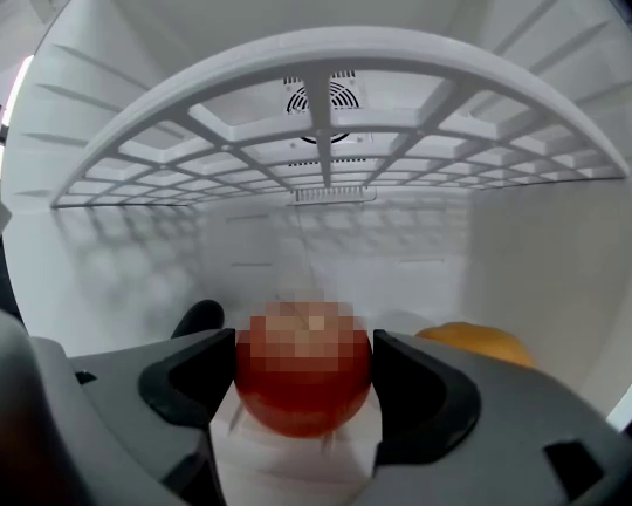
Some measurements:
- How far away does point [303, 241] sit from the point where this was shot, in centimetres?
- About 19.8 centimetres.
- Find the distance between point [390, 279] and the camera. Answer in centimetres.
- Its depth is about 19.7 centimetres.
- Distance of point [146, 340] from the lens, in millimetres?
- Somewhere near 125 millimetres.
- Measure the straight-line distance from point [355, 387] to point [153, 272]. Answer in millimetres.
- Around 201 millimetres, point to point.
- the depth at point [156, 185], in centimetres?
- 8.3 centimetres, roughly.
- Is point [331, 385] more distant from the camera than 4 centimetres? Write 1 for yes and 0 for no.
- 1
